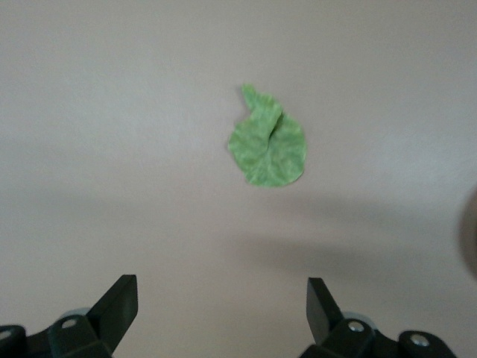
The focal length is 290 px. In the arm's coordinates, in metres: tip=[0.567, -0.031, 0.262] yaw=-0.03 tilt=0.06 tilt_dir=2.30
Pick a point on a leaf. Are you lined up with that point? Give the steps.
Leaf: pixel (267, 145)
Where the gripper would land: (241, 216)
Gap right in the image ≈ 0.039 m
Gap up in the image ≈ 0.101 m
Image right, in the arm's axes = (cos(yaw), sin(yaw)) = (cos(-0.03), sin(-0.03)) = (1.000, -0.030)
Image up, in the arm's axes = (-sin(yaw), cos(yaw)) = (0.030, 1.000)
Move = gap right · image right + gap up · image up = 0.039 · (1.000, -0.030) + 0.101 · (0.030, 1.000) = (0.042, 0.100) m
Goal = tip + move = (0.567, -0.031) + (0.042, 0.100) = (0.609, 0.069) m
Distance to move = √(0.042² + 0.100²) = 0.108 m
Lined up (within 0.02 m)? 0.108 ≥ 0.02, so no
